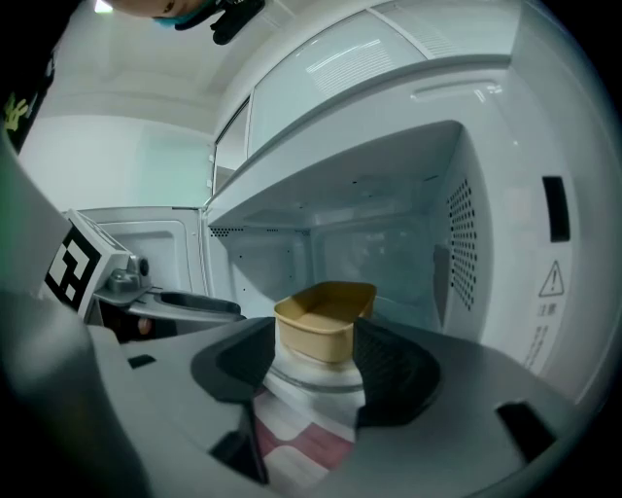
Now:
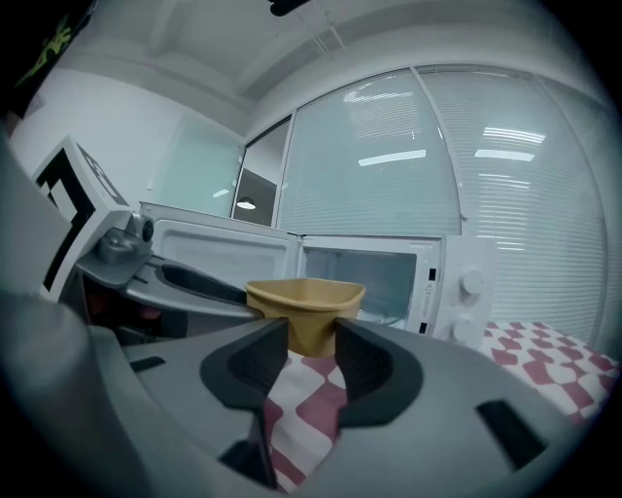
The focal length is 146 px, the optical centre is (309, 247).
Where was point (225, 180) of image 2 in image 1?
[200, 182]
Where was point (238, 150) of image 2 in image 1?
[208, 148]
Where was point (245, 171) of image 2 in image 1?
[218, 169]
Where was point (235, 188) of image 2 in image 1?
[211, 189]
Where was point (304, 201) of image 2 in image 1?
hidden
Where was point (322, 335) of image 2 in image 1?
moved
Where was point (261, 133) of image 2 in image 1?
[227, 125]
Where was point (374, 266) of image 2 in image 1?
[364, 244]
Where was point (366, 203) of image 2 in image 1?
hidden
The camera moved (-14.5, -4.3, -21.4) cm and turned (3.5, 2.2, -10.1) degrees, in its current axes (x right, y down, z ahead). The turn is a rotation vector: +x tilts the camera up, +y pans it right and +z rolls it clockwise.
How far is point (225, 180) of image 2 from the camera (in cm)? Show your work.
In image 1: (200, 182)
Lens distortion: too large to triangulate
Estimated depth ≈ 165.7 cm
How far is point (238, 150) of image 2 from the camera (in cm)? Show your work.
In image 1: (208, 148)
Lens distortion: too large to triangulate
Estimated depth ≈ 173.6 cm
